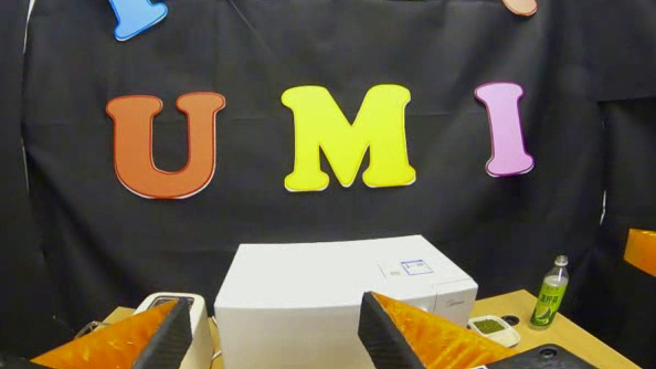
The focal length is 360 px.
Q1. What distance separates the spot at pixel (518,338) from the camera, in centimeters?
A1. ~60 cm.

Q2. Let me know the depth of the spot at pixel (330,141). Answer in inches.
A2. ~33 in.

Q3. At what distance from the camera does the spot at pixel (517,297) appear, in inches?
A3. ~32 in.

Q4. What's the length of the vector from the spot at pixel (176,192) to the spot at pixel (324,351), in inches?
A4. ~21 in.

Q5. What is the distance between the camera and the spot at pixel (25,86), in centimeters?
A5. ~64 cm.

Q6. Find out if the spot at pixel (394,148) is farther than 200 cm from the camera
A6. No.

